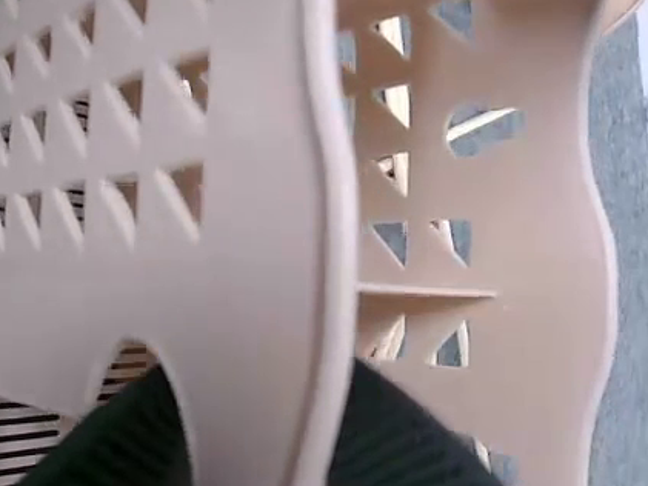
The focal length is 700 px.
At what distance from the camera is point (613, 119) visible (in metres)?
0.504

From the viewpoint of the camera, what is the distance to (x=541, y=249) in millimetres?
177

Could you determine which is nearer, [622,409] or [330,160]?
[330,160]

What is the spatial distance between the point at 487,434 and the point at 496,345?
2.3cm

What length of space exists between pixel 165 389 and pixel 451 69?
4.96 inches

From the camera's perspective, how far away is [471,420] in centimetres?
18.5

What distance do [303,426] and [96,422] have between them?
32mm

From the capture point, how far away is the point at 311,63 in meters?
0.093

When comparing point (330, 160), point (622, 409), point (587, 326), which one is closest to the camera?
point (330, 160)

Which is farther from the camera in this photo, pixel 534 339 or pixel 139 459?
pixel 534 339

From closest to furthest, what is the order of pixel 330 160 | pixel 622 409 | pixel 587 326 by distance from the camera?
pixel 330 160, pixel 587 326, pixel 622 409

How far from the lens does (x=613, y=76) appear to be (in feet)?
1.663

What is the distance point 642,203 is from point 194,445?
1.614 ft

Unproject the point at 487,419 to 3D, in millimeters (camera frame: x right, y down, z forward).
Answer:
(42, 45, 182)

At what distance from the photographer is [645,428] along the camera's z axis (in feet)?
1.655

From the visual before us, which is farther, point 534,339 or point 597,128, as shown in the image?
point 597,128

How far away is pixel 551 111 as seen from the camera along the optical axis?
174 millimetres

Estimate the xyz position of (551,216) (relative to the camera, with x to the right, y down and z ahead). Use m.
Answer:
(0.056, -0.007, 0.175)

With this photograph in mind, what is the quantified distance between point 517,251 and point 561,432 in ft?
0.148

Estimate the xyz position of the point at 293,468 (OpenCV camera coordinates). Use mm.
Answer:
(-4, 28, 89)

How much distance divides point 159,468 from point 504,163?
12.4cm

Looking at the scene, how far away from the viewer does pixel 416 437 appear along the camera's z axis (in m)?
0.102

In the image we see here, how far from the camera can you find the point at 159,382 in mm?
111
